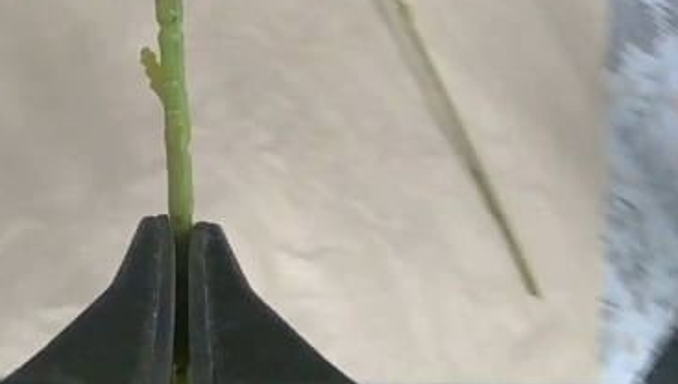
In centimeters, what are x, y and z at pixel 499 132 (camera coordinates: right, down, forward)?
(11.2, -4.4, 60.0)

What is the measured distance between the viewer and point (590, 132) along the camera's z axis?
2.173ft

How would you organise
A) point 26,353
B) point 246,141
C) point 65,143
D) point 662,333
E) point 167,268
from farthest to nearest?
point 662,333 > point 246,141 > point 65,143 > point 26,353 > point 167,268

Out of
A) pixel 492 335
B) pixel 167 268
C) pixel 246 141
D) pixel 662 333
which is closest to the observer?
pixel 167 268

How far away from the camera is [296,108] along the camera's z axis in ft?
1.621

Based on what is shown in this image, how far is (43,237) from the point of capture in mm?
380

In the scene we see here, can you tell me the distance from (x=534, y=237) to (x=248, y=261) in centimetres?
23.8

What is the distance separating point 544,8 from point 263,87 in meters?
0.291

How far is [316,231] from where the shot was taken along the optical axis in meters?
0.481

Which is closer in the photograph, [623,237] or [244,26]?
[244,26]

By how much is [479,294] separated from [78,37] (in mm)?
307

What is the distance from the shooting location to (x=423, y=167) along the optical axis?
21.53 inches

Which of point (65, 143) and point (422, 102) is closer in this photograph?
point (65, 143)

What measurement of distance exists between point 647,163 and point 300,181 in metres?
0.344

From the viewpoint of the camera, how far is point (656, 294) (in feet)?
2.165

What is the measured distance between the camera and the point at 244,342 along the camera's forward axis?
0.089 m

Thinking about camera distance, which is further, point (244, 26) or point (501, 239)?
point (501, 239)

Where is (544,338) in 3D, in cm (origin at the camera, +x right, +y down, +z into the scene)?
(13.4, 9.8, 57.6)

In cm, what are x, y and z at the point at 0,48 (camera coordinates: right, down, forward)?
(-17.7, -7.5, 39.0)

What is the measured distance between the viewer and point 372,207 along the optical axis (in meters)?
0.511

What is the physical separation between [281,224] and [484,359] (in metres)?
0.169

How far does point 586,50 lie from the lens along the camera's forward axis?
0.685 metres

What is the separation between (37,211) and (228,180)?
4.42 inches
